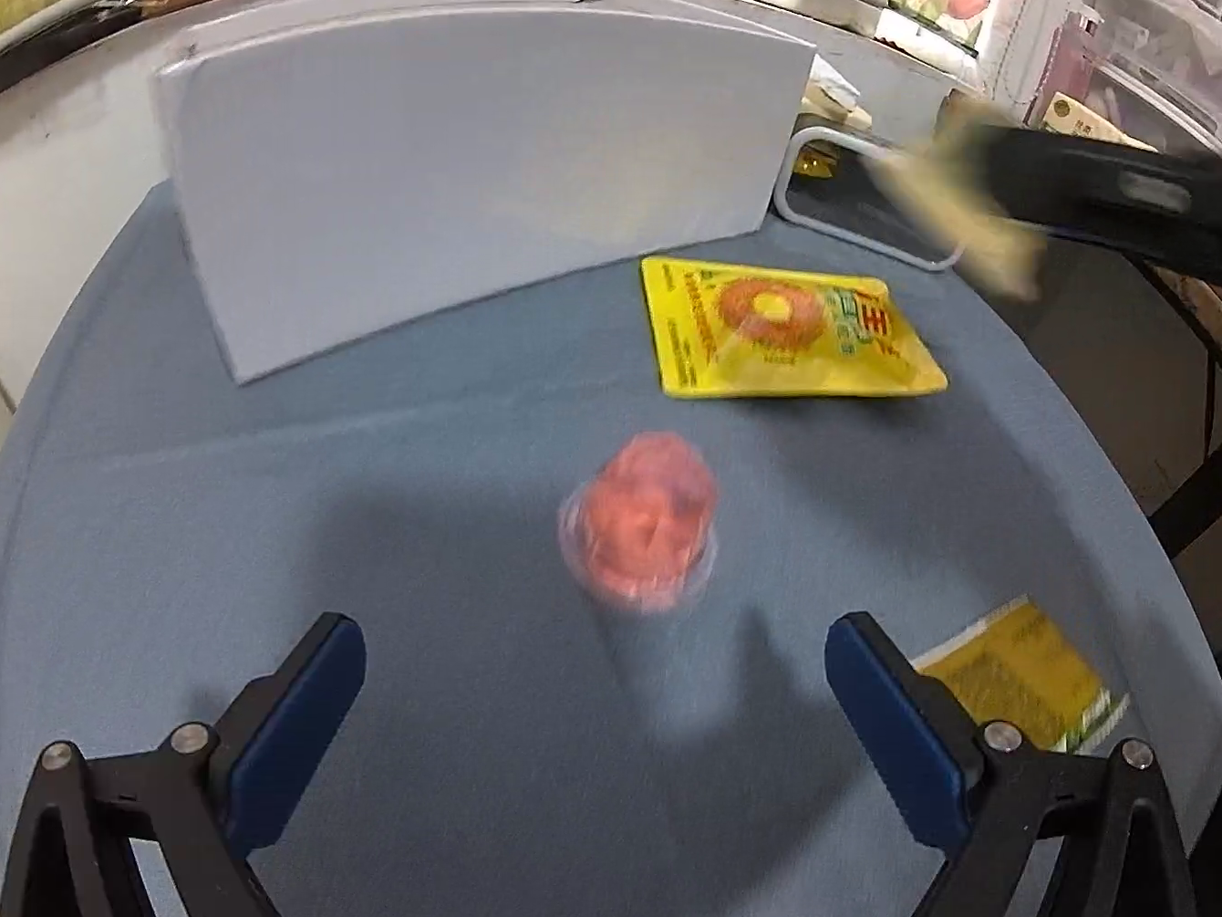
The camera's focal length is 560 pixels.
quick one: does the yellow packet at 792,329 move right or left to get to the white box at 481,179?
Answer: left
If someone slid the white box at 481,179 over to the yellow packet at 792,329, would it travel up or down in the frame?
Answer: down
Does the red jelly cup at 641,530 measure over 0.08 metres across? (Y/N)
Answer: N
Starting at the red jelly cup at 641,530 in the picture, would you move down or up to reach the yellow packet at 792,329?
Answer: up
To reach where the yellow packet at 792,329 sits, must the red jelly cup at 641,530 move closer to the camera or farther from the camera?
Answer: farther
